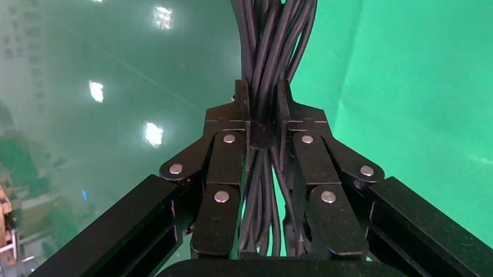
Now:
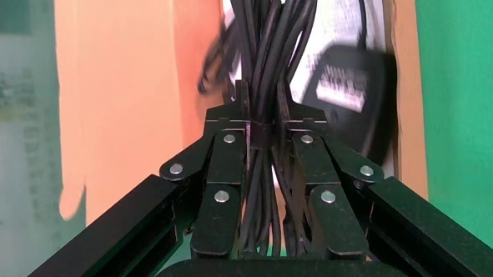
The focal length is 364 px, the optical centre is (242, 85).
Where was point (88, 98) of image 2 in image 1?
out of view
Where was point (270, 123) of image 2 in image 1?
on the gripper
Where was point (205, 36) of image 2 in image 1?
out of view
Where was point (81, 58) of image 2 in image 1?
out of view
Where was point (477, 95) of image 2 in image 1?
out of view
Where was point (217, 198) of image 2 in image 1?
on the gripper
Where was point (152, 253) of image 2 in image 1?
on the gripper
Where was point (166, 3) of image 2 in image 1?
out of view
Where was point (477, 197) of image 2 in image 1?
out of view
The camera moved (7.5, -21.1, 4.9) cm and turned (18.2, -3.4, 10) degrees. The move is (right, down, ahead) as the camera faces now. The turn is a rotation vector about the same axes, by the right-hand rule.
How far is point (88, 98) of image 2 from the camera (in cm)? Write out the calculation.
Match in image 1: out of view, so can't triangulate
Depth ≈ 40.1 cm
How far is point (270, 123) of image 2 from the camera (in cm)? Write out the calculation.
Match in image 1: it moves with the camera, so can't triangulate
Depth ≈ 15.6 cm
